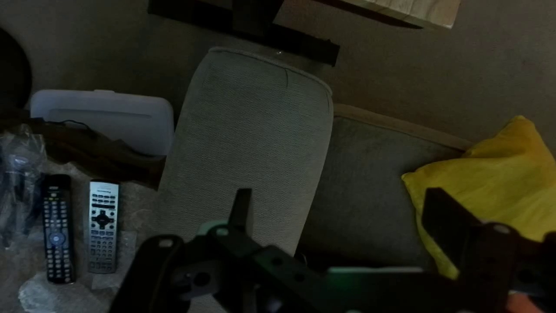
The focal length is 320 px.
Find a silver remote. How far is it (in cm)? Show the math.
Pixel: (103, 190)
Endpoints: (89, 226), (116, 227)
Size in the image = sqrt((116 - 89)**2 + (227 - 226)**2) = 27 px
Physical size ~ 4.8 cm
Depth = focal length * physical size / size in the image = 320 * 4.8 / 27 = 56.9 cm
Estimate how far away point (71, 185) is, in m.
0.601
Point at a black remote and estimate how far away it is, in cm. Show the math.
Pixel: (57, 223)
Endpoints: (55, 175), (60, 283)
Size in the image = sqrt((60 - 55)**2 + (283 - 175)**2) = 108 px
Physical size ~ 20.8 cm
Depth = focal length * physical size / size in the image = 320 * 20.8 / 108 = 61.6 cm
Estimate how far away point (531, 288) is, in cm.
11.3
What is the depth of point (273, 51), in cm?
110.4
